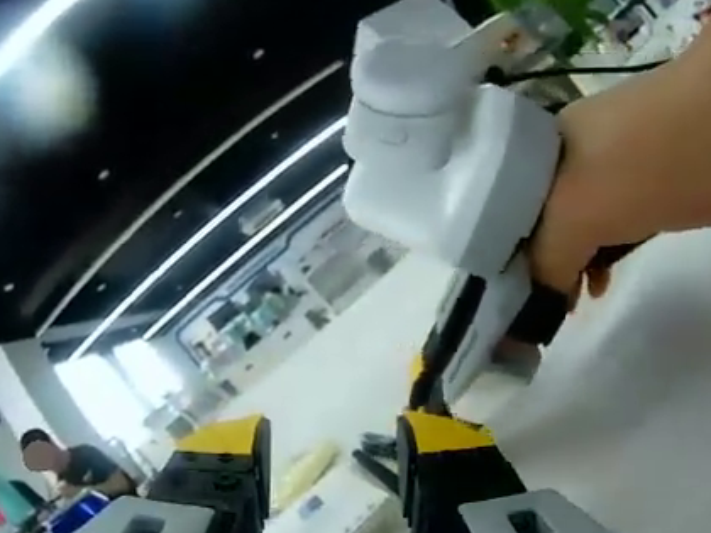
- estimated depth of the point at <468, 224>: 0.11 metres.
- the point at <38, 154> camera depth: 1.68 metres.
- line length the point at <468, 224> to the point at <38, 154>: 2.83 metres.
